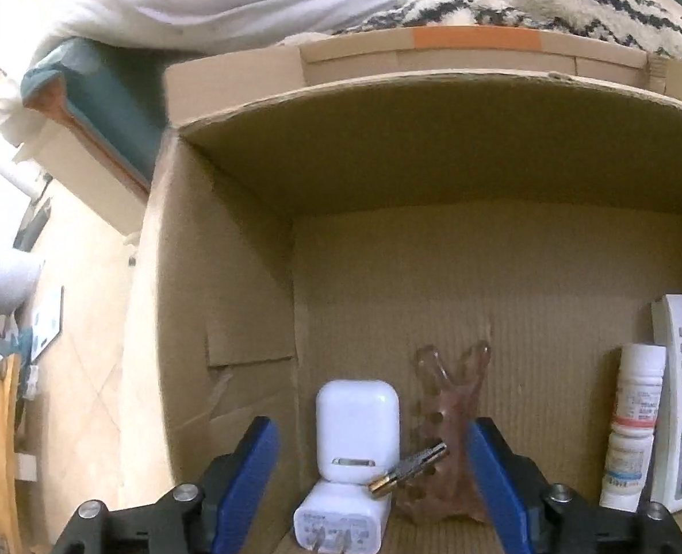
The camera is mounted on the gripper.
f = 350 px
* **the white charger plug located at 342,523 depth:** 0.13m
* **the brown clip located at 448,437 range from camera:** 0.16m
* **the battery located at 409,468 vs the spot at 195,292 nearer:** The spot at 195,292
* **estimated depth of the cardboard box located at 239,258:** 0.14m
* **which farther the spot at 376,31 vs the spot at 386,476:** The spot at 376,31
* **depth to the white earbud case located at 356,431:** 0.16m
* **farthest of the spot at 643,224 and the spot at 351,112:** The spot at 643,224
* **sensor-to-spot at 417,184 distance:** 0.16m
